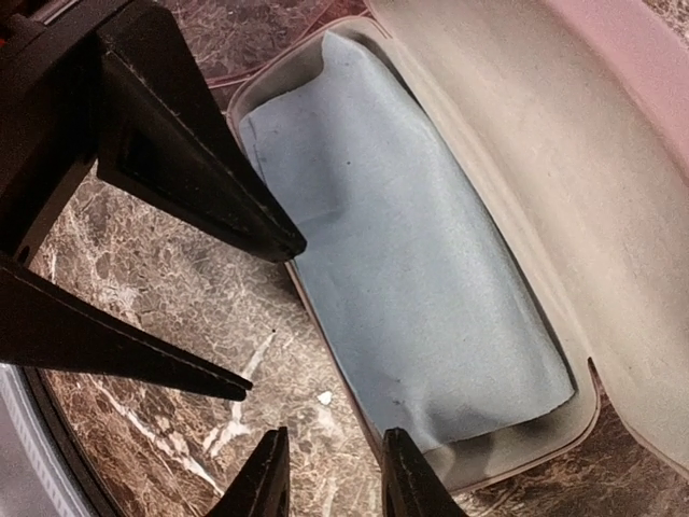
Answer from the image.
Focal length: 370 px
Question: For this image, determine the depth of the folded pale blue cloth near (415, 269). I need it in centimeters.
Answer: 10.9 cm.

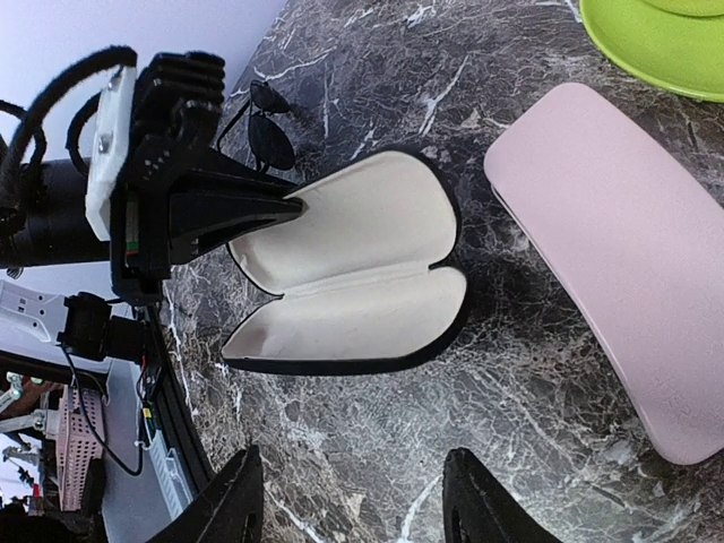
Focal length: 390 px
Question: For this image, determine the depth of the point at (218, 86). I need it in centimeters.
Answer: 10.6 cm.

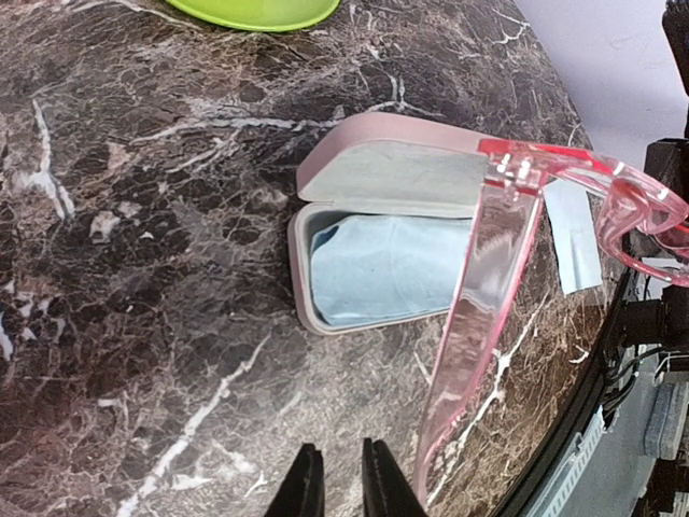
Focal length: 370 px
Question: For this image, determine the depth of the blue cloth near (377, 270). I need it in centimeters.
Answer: 21.6 cm.

